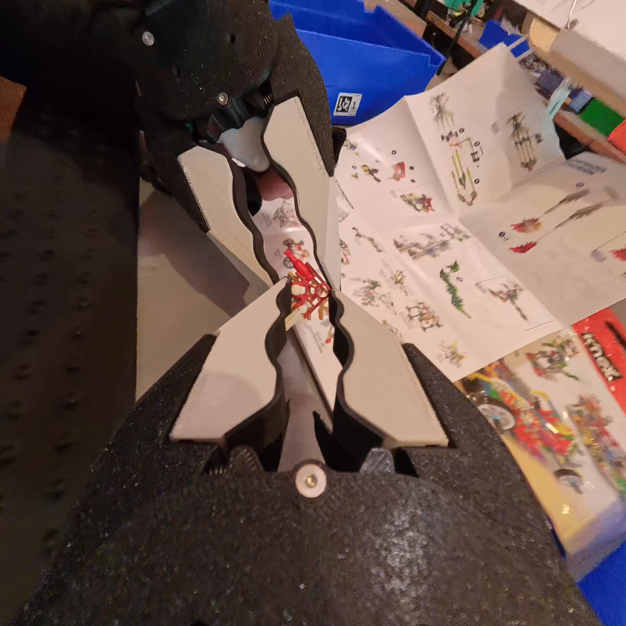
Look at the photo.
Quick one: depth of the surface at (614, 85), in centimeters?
25.8 centimeters.
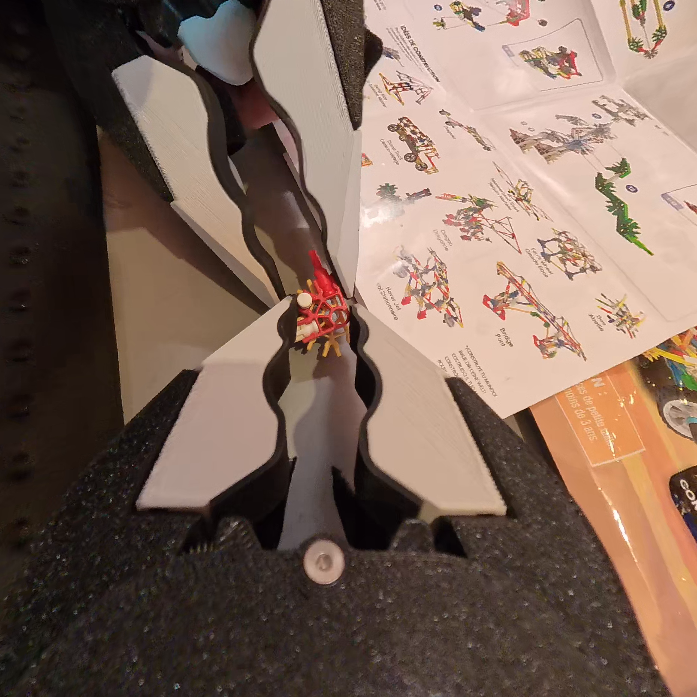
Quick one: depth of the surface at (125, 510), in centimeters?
6.0 centimeters.
